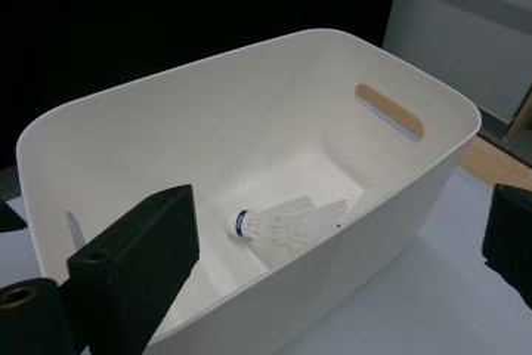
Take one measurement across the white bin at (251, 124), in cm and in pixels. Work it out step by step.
True size ≈ 21.7 cm
Edge pixels: (217, 56), (303, 328)
Size in pixels = √((303 - 217)² + (328 - 56)²) = 285 px
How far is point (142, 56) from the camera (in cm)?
92.0
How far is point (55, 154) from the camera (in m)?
0.204
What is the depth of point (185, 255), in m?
0.085
